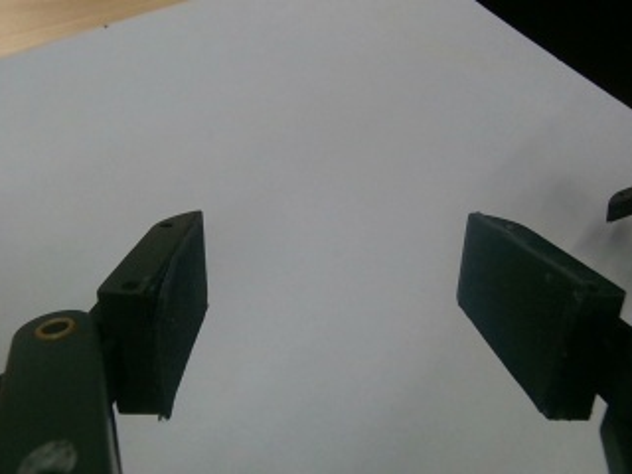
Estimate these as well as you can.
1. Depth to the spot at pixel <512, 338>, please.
Looking through the camera, the spot at pixel <512, 338> is about 0.089 m away.
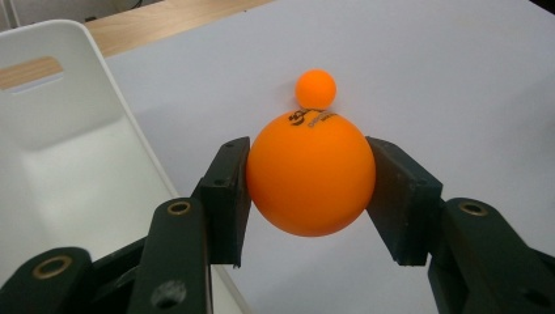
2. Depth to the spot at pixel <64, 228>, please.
Looking through the camera, the spot at pixel <64, 228> is about 0.214 m away.
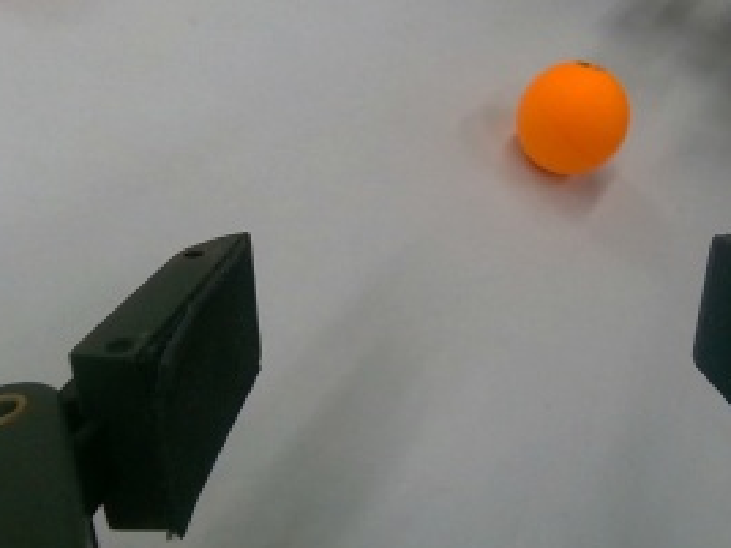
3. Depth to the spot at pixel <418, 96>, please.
Looking through the camera, the spot at pixel <418, 96> is about 0.229 m away.
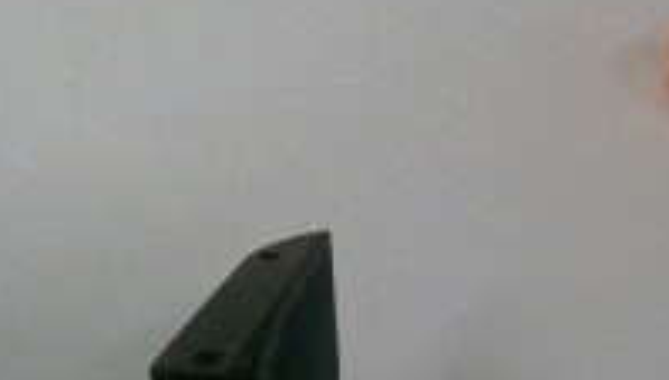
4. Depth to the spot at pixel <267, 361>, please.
Looking through the camera, the spot at pixel <267, 361> is about 0.076 m away.
